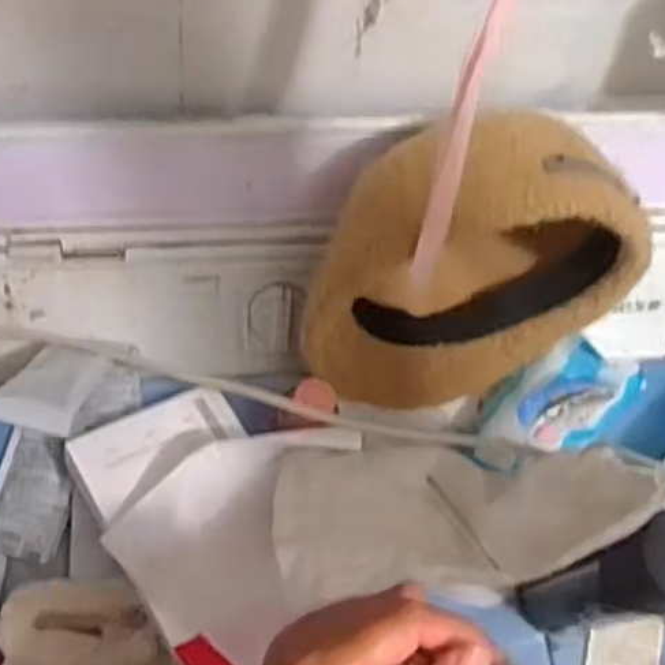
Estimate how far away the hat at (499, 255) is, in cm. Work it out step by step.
Edge pixels: (318, 263), (650, 263)
Physical size ≈ 23.6 cm
Apparent size = 650 - 318 = 332 px
Focal length ≈ 860 px
Distance = focal length · physical size / apparent size = 860 · 23.6 / 332 = 61.1 cm
